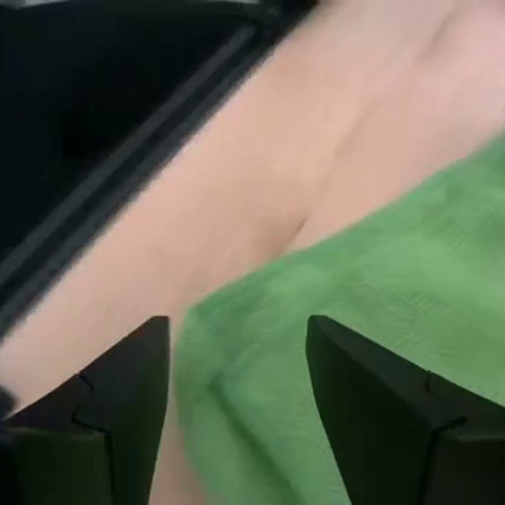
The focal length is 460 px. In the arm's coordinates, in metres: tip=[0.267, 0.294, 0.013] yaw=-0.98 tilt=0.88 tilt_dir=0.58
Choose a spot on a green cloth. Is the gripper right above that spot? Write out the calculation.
Green cloth: pixel (491, 275)
Where the gripper would land: (236, 369)
Error right in the picture ≈ 0.088 m
Error up in the picture ≈ 0.032 m
Picture right, in the arm's axes = (cos(yaw), sin(yaw)) = (cos(-0.98), sin(-0.98)) = (0.557, -0.830)
Picture up, in the arm's axes = (-sin(yaw), cos(yaw)) = (0.830, 0.557)
Move = error right · picture right + error up · picture up = 0.088 · (0.557, -0.830) + 0.032 · (0.830, 0.557) = (0.076, -0.055) m
Target = tip + move = (0.267, 0.294) + (0.076, -0.055) = (0.343, 0.239) m
Distance to move = √(0.076² + (-0.055)²) = 0.094 m
Lined up (within 0.02 m)? 0.094 ≥ 0.02, so no
